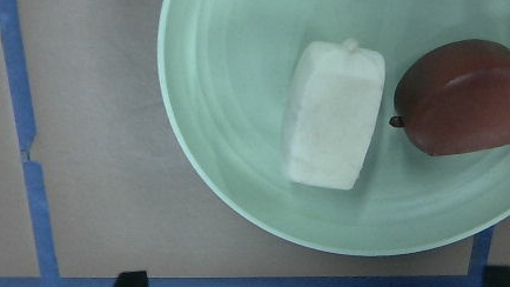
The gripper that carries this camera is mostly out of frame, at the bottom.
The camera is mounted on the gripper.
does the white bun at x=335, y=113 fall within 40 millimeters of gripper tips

nope

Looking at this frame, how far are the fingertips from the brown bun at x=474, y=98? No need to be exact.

0.11 meters

